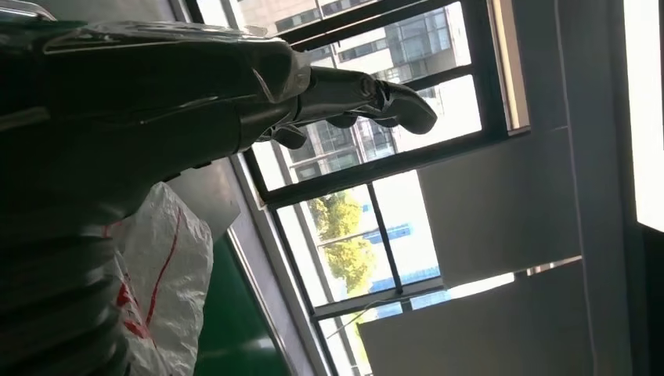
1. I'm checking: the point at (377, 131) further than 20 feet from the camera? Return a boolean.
false
